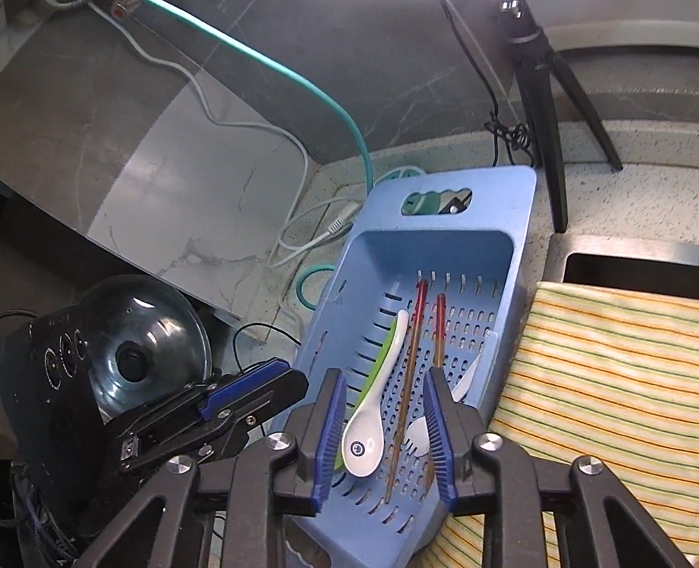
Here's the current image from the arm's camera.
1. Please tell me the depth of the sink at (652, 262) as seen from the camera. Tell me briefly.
It's roughly 7.5 inches from the lens.
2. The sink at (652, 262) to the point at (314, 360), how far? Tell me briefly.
Close to 12.5 inches.
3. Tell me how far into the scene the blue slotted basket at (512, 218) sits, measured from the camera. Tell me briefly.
Its depth is about 8.5 inches.
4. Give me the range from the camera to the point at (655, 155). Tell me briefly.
That's 7.9 inches.
